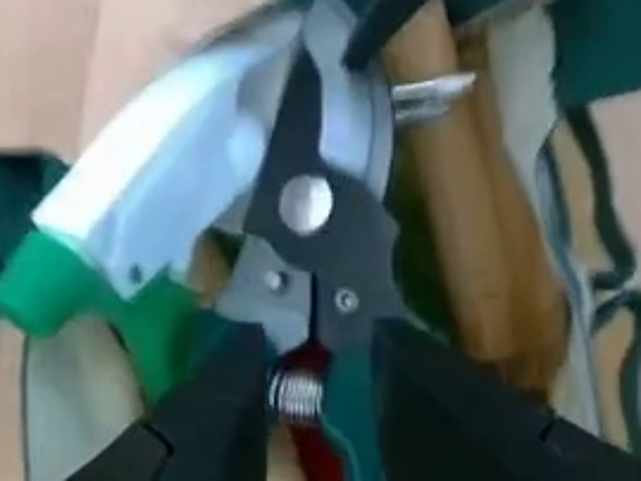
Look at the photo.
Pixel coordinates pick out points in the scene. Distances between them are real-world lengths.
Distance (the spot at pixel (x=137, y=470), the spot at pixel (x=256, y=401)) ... 0.019 metres
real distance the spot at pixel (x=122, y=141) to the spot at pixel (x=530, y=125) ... 0.084 metres
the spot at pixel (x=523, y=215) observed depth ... 0.160 metres
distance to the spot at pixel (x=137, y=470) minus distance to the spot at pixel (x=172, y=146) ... -0.067 metres
